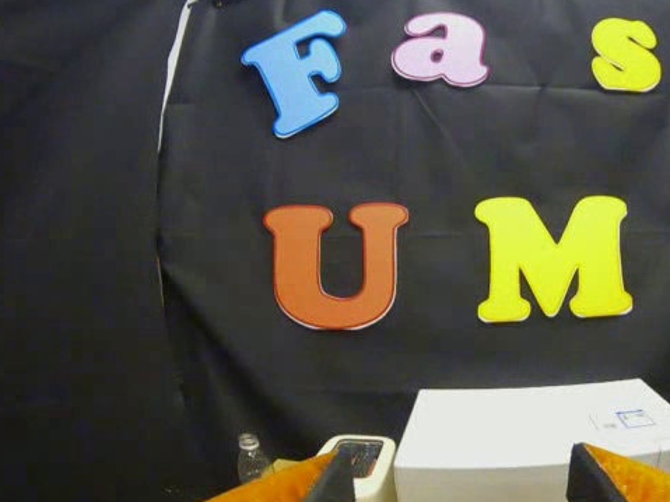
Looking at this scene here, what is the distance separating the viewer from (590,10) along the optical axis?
0.812 metres

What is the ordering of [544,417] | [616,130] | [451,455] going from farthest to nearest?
[616,130], [544,417], [451,455]

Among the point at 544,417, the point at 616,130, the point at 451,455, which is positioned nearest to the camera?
the point at 451,455

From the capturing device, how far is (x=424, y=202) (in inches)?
34.81

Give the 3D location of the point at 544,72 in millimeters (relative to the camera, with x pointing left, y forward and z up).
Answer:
(-436, 836, 460)

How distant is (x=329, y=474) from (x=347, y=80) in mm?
949

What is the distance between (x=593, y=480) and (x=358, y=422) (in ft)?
2.723

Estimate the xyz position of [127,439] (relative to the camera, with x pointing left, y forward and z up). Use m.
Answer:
(0.475, 0.805, -0.432)

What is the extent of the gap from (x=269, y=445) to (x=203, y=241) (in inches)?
20.27

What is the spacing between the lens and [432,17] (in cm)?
89.8

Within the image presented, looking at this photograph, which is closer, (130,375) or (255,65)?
(130,375)

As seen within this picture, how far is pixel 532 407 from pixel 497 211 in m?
0.464

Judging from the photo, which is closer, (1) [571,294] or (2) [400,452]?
(2) [400,452]

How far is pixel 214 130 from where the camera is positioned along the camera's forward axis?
3.132 feet

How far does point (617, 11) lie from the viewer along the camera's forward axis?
2.611 feet

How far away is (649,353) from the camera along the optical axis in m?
0.751

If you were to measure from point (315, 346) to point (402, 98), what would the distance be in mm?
615

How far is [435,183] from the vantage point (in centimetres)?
88.2

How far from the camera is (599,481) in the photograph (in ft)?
0.319

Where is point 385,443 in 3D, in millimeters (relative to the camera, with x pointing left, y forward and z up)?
(-63, 654, -349)

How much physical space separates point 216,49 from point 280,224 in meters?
0.534

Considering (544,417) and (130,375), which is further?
(130,375)

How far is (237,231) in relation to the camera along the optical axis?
93.6 centimetres
